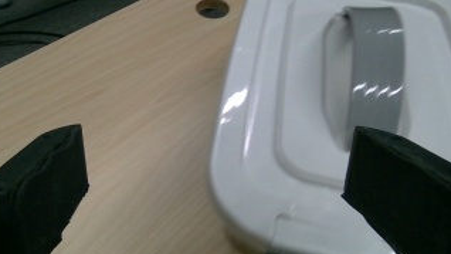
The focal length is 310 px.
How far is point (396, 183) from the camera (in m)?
0.075
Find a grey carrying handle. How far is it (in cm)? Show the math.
Pixel: (375, 21)
Edges: (353, 76), (404, 74)
Apparent size = √((404 - 353)² + (76 - 74)²) = 51 px
Actual size ≈ 3.2 cm
Distance = focal length × actual size / apparent size = 310 × 3.2 / 51 = 19.5 cm
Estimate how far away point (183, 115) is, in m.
0.345
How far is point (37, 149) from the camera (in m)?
0.076
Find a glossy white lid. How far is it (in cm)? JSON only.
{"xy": [280, 158], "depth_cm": 18.2}
